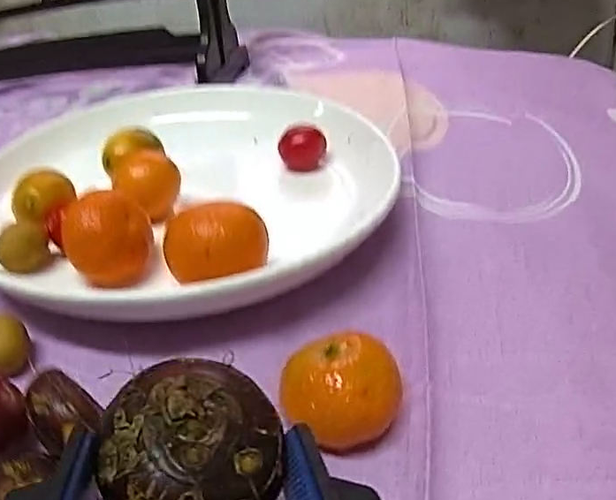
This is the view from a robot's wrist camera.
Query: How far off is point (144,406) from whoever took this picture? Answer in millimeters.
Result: 104
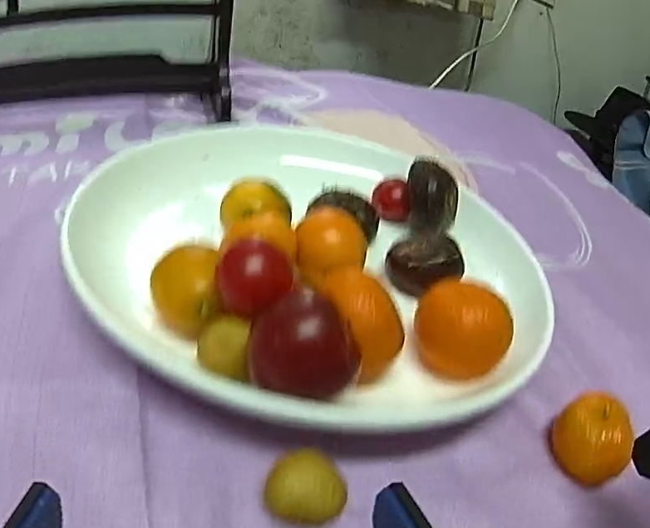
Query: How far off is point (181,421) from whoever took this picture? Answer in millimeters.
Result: 180
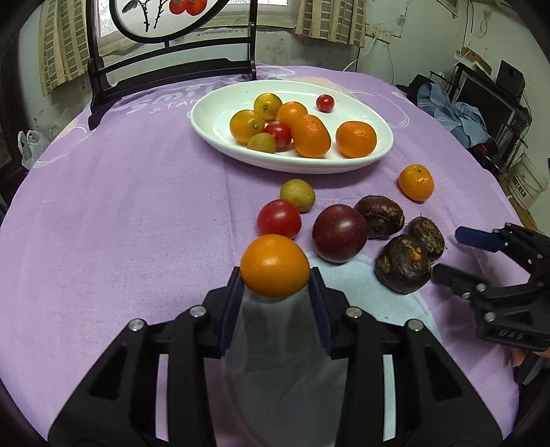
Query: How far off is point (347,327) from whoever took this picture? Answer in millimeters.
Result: 71
